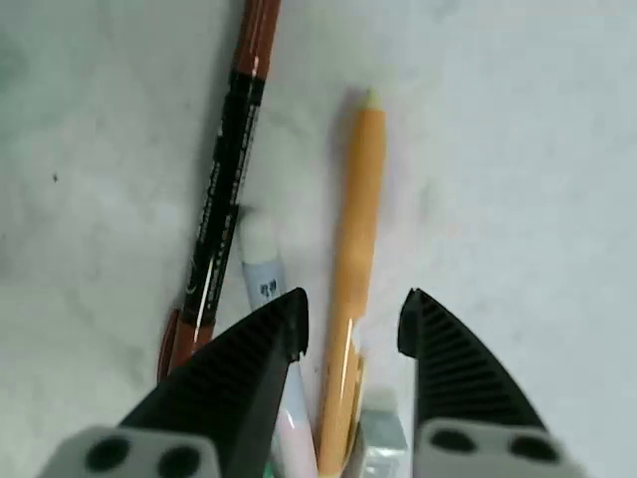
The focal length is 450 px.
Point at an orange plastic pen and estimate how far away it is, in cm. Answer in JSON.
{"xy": [353, 250], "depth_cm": 14.5}
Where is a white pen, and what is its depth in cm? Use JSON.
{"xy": [261, 261], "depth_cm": 14.3}
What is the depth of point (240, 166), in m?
0.131
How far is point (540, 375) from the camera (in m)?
0.172
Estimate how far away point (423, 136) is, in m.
0.141
